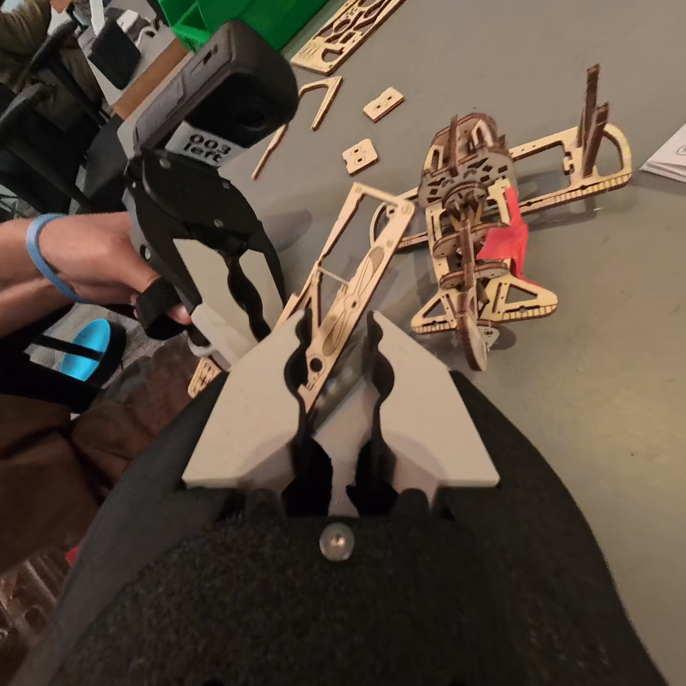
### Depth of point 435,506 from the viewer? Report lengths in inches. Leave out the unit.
2.5

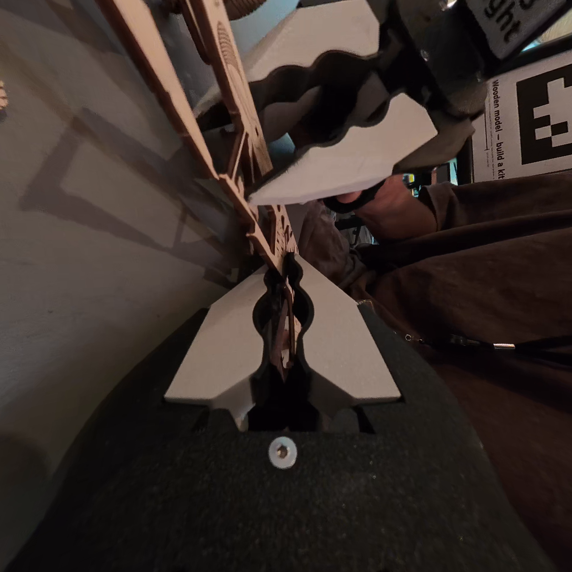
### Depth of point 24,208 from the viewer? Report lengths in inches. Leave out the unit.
2.4

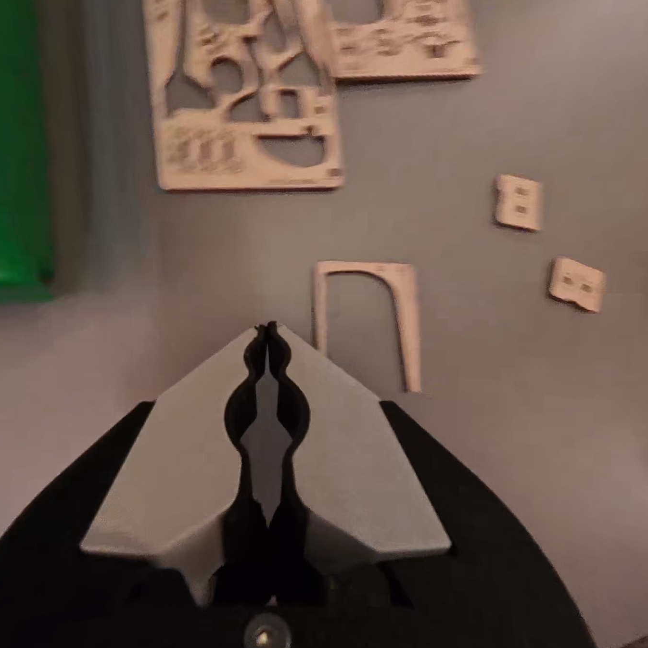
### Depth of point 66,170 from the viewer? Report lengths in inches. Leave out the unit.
6.9

